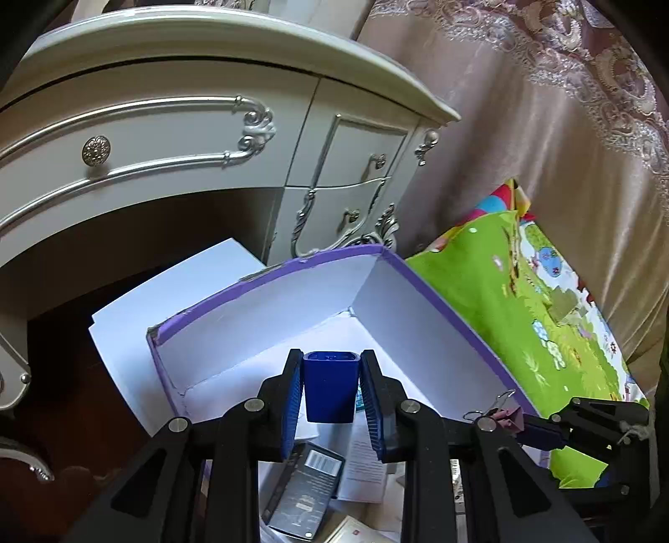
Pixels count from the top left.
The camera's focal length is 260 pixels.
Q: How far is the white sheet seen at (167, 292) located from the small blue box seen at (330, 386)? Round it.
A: My estimate is 10 in.
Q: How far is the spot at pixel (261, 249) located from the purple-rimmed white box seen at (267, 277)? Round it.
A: My estimate is 8 in.
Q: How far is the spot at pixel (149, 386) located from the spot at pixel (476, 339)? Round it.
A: My estimate is 13 in.
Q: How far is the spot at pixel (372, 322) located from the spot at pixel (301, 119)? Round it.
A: My estimate is 10 in.
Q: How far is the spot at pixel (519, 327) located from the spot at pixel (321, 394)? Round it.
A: My estimate is 12 in.
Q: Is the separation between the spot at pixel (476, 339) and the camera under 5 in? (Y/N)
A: N.
